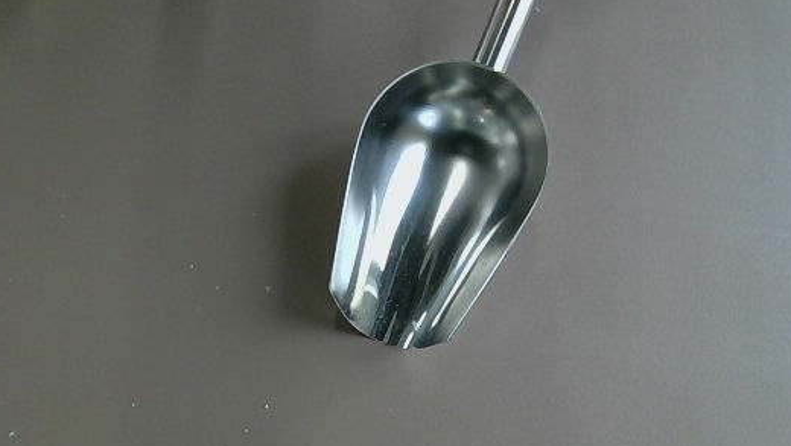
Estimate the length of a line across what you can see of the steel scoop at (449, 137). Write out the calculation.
Actual size ≈ 9.5 cm
Edges: (366, 117), (546, 162)
Size in the image = √((546 − 366)² + (162 − 117)²) = 186 px
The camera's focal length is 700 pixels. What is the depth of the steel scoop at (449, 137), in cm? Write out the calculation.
Depth = focal length × actual size ÷ size in the image = 700 × 9.5 ÷ 186 = 35.8 cm
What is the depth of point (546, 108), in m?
0.405
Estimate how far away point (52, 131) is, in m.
0.399
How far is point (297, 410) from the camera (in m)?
0.375
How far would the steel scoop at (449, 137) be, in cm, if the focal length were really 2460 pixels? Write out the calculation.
Depth = focal length × actual size ÷ size in the image = 2460 × 9.5 ÷ 186 = 125.6 cm
